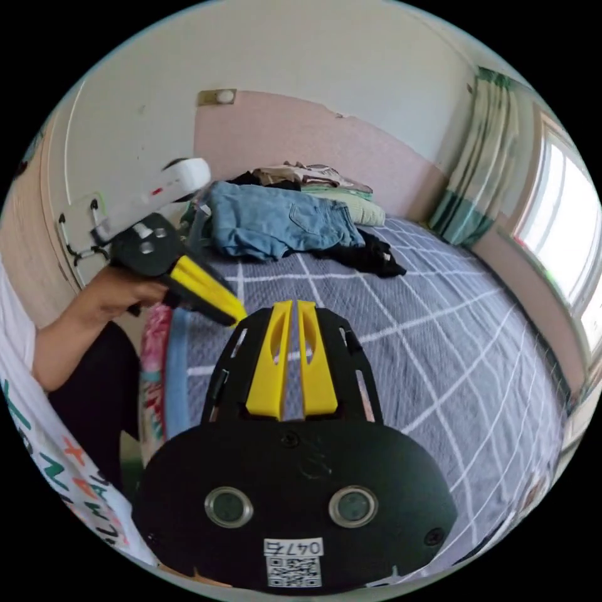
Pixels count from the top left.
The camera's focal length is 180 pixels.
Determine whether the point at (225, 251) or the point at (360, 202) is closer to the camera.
Looks like the point at (225, 251).

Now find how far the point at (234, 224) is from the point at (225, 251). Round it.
Roughly 7 centimeters.

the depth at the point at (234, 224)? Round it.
That's 39 centimeters.

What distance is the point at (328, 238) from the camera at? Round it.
51 centimeters from the camera.

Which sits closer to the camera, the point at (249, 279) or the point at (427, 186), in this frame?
The nearer one is the point at (249, 279).

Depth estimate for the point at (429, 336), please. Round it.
38 centimeters.

